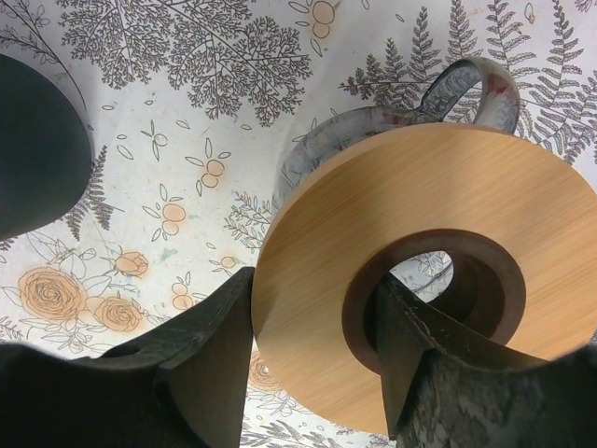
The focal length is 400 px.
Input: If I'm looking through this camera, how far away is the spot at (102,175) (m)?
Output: About 0.23 m from the camera.
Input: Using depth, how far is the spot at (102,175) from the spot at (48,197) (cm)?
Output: 3 cm
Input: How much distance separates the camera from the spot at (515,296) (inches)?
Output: About 5 in from the camera.
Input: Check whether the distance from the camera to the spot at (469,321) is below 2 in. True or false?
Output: False
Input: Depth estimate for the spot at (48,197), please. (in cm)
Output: About 20 cm from the camera.
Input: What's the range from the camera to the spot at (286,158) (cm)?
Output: Maybe 22 cm.
